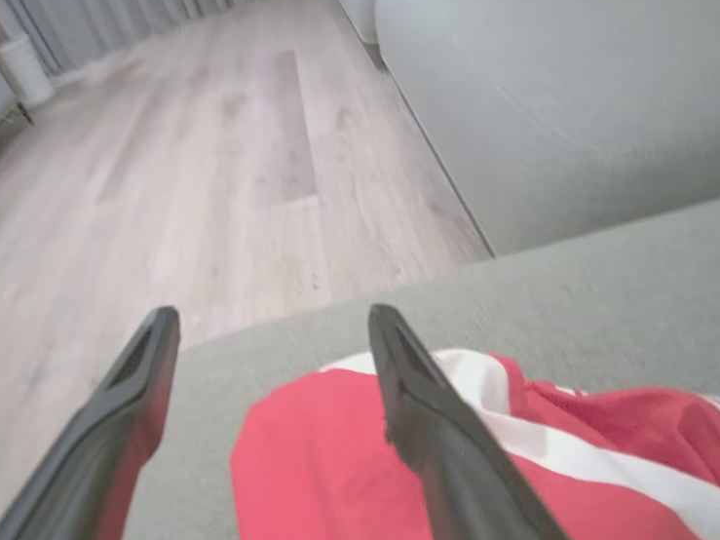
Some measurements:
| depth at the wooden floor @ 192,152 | 1.54 m |
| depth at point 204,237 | 1.16 m |
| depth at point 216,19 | 2.93 m |
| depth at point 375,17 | 1.37 m |
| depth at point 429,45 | 0.91 m |
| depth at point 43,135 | 2.11 m |
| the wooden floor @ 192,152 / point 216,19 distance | 1.86 m |
